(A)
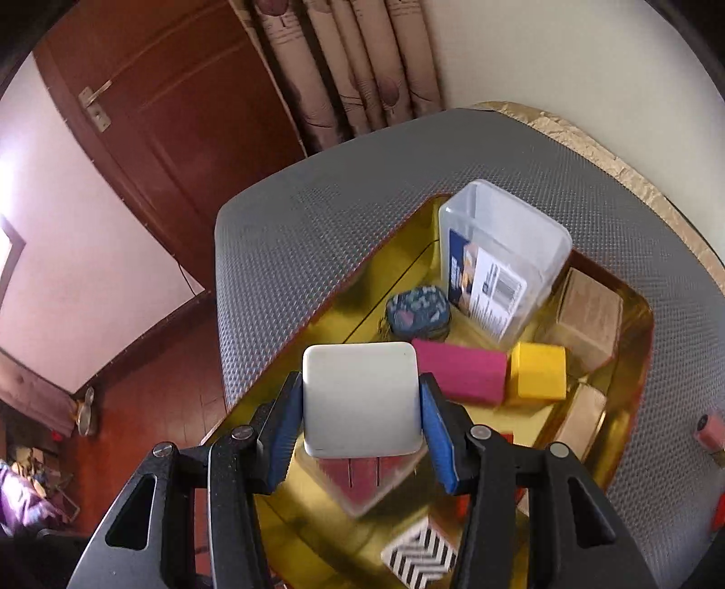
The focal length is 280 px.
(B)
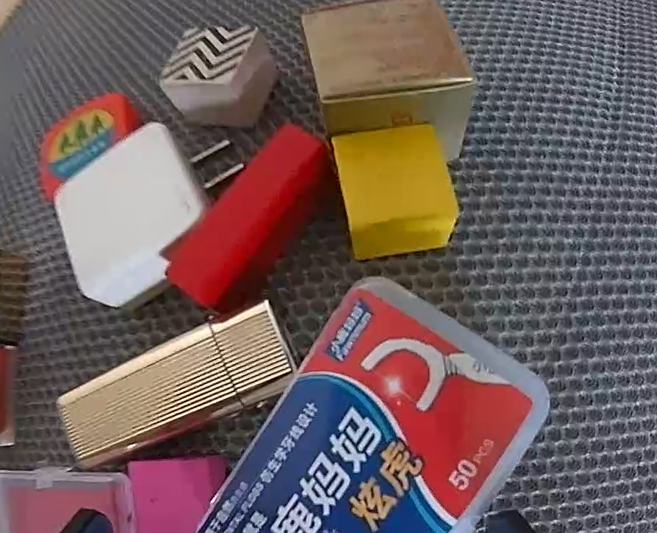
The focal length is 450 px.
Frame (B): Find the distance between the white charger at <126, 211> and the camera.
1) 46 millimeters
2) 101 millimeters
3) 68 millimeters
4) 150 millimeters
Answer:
4) 150 millimeters
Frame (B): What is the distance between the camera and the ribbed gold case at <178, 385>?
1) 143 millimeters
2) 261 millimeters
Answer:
1) 143 millimeters
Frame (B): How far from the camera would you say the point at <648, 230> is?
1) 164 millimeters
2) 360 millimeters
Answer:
1) 164 millimeters
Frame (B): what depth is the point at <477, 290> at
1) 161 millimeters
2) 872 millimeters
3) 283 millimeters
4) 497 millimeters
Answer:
1) 161 millimeters
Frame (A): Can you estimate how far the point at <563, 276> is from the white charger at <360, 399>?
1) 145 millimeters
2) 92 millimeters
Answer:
1) 145 millimeters
